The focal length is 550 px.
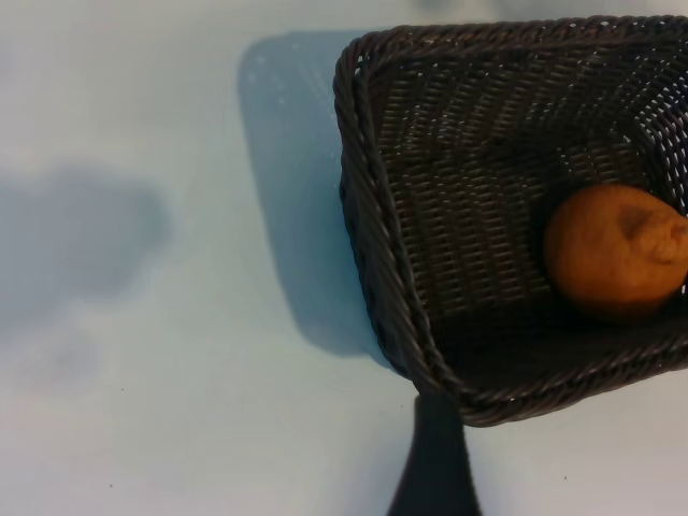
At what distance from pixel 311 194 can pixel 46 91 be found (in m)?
0.172

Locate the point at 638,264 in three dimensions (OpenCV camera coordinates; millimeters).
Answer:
(179, 13, 350)

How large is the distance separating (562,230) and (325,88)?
193mm

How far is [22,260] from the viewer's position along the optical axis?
31.7 cm

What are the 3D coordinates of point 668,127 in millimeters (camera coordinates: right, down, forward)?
(242, -89, 428)

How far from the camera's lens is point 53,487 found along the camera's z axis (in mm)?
303

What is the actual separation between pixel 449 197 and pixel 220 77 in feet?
0.583

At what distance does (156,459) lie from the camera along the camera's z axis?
0.322 metres

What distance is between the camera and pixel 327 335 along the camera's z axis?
14.48 inches

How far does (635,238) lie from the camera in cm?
35.0

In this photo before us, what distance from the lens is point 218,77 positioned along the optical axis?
37.5 centimetres

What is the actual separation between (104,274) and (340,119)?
0.166m

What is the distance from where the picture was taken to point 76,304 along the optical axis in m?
0.322

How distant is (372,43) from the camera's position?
304 millimetres

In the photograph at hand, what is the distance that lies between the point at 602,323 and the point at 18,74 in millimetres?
407

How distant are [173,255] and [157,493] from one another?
0.452ft

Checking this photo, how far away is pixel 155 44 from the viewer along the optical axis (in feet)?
1.197

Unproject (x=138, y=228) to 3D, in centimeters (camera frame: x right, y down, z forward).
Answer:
(-13.0, -1.0, 34.1)
